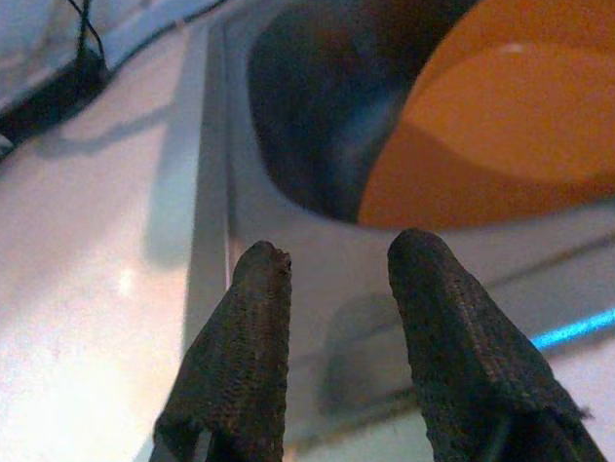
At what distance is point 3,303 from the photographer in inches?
9.14

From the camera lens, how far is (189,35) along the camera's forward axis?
16.69 inches

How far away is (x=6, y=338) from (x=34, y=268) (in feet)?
0.166

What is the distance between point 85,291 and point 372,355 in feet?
0.528

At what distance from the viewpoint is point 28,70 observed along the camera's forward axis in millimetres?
454

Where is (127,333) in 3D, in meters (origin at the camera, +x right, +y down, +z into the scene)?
(-0.076, 0.043, 0.165)

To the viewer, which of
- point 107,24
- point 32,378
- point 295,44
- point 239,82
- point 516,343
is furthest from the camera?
point 107,24

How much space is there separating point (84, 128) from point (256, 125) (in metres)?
0.234

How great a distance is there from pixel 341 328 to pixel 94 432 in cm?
9.8

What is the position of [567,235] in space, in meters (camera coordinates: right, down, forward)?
(0.071, 0.001, 0.105)

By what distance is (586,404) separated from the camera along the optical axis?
85 millimetres

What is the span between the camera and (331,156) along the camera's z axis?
38.9 cm

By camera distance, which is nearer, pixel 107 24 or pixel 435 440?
pixel 435 440

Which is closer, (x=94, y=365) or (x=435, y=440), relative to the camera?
(x=435, y=440)

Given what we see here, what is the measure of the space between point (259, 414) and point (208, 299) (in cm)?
9.5

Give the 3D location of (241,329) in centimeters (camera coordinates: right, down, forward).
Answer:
(-1.1, 1.7, 6.7)

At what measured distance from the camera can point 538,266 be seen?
10.3cm

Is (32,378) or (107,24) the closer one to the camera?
(32,378)

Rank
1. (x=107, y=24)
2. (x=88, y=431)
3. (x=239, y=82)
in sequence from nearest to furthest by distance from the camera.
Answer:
(x=88, y=431), (x=239, y=82), (x=107, y=24)

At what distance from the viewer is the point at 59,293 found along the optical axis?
0.691 ft

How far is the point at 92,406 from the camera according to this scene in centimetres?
14.7

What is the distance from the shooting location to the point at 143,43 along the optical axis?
0.446 m

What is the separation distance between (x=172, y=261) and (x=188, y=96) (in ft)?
0.610
